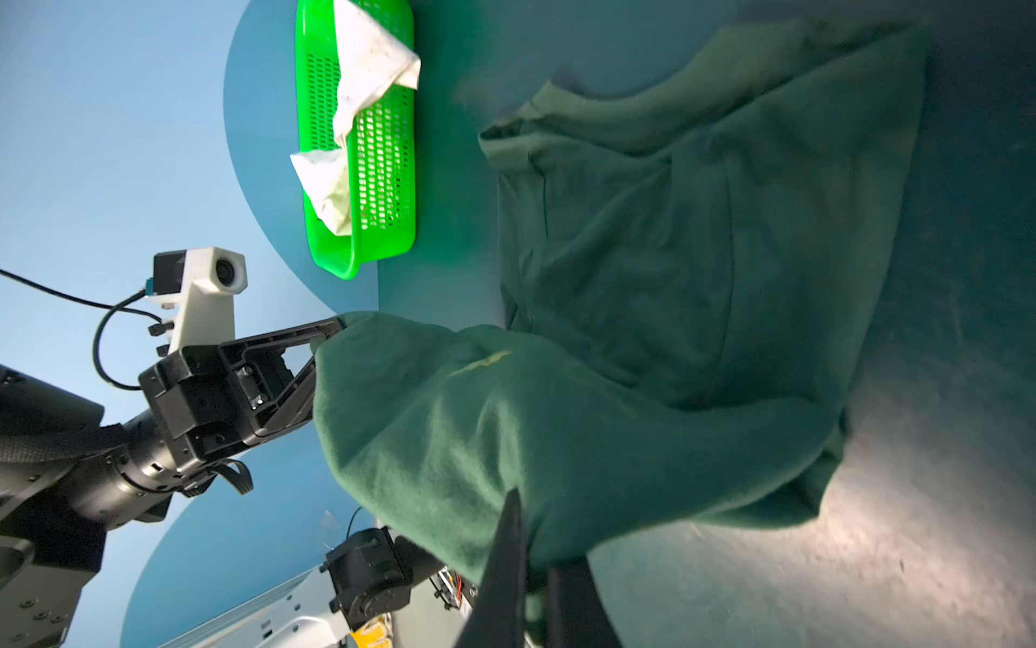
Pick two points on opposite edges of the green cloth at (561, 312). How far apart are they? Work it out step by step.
Real size ≈ 26.9 cm
Edge pixels: (316, 358), (889, 251)
Size in the image = sqrt((889 - 316)^2 + (358 - 251)^2) = 583 px
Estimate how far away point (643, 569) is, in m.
0.274
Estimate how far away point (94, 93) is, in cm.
46.1
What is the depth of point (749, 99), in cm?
19.0
